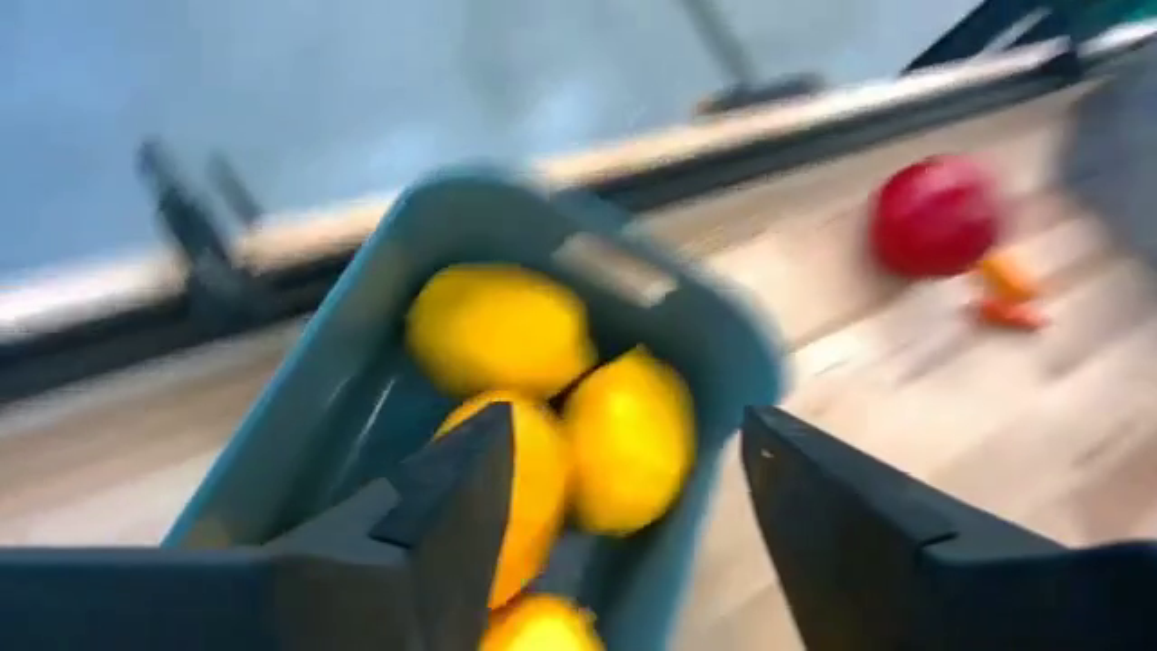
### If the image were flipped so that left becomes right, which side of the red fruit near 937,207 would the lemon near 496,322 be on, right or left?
right

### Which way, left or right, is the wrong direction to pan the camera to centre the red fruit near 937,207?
left

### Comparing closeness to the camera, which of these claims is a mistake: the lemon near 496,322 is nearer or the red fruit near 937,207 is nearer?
the red fruit is nearer

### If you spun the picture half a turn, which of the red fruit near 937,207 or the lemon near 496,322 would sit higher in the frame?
the lemon

